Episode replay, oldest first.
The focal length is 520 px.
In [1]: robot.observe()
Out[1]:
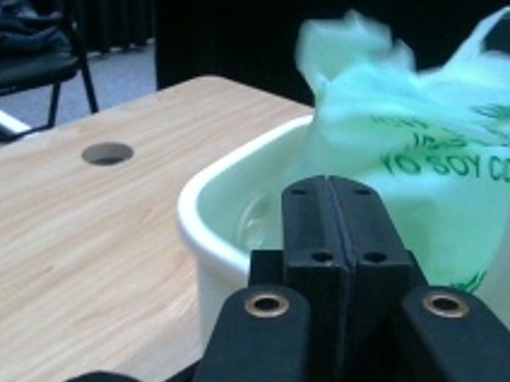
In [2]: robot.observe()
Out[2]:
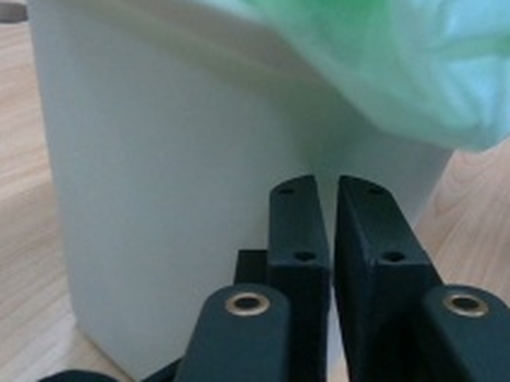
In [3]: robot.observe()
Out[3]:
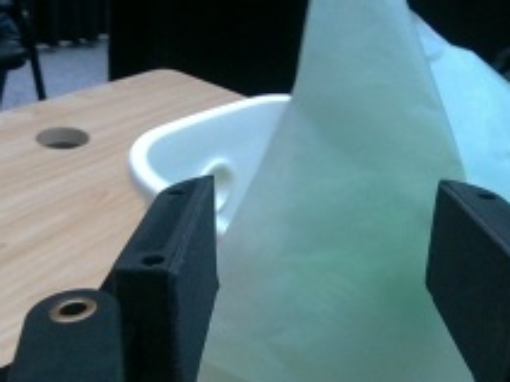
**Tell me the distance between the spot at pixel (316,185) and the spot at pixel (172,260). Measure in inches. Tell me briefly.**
Best guess: 2.8in.

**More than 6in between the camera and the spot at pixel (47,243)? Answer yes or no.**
Yes.

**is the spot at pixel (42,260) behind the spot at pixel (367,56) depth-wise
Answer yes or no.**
Yes.

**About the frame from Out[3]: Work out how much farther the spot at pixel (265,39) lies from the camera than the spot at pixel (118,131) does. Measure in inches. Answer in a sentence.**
The gap is 38.6in.

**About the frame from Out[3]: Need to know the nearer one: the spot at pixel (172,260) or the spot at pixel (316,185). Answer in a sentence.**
The spot at pixel (172,260) is in front.

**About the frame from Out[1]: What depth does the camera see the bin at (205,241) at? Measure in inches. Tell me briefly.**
6.3in from the camera.

